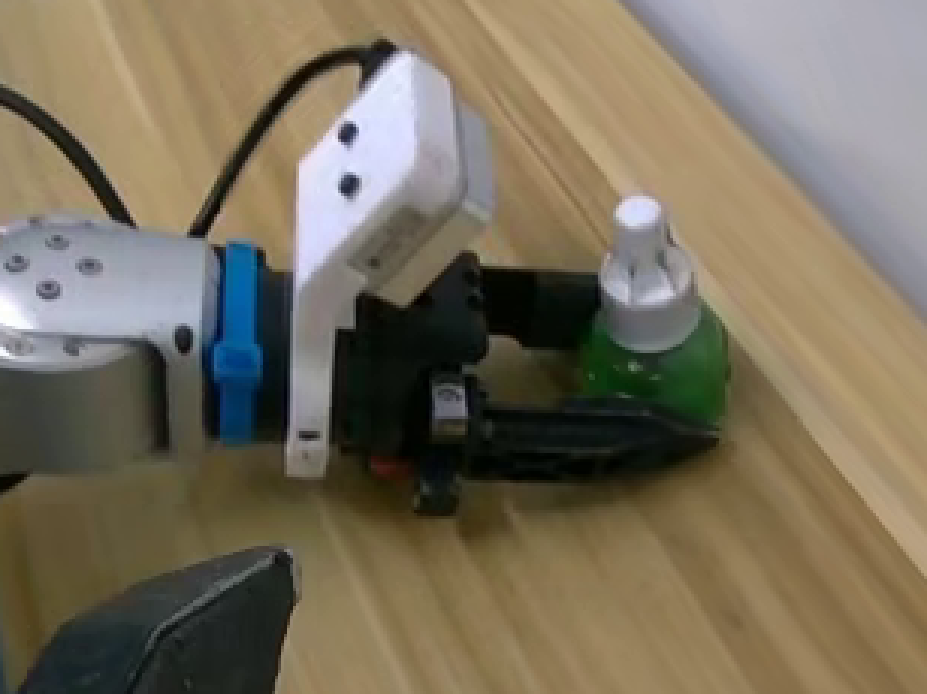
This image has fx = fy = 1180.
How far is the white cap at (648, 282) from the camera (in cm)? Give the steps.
Real span ~ 4.5 cm
Edge pixels: (641, 196), (654, 350)
Apparent span = sqrt((654 - 641)**2 + (350 - 196)**2) = 155 px
Depth = focal length * real span / apparent span = 1180 * 4.5 / 155 = 34.3 cm
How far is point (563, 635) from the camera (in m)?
0.344
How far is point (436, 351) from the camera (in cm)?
33.1
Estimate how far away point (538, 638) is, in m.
0.344
